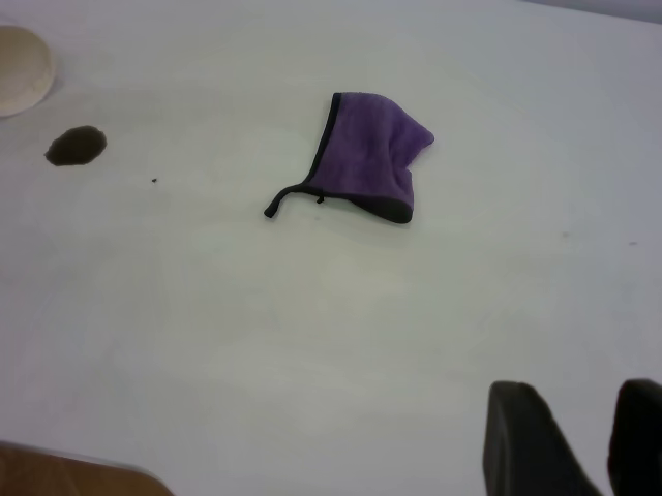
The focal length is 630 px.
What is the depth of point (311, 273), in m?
0.529
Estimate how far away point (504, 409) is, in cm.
11.0
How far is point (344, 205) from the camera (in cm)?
56.4
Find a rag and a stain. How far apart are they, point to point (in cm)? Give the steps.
Rag: at (368, 155), depth ≈ 57.1 cm
Stain: at (74, 146), depth ≈ 58.1 cm
Gap in the image plane ≈ 26.9 cm
Depth gap = 58.1 - 57.1 = 1.0 cm
Distance = sqrt(gap in the image plane^2 + depth gap^2) = sqrt(26.9^2 + 1.0^2) = 26.9 cm
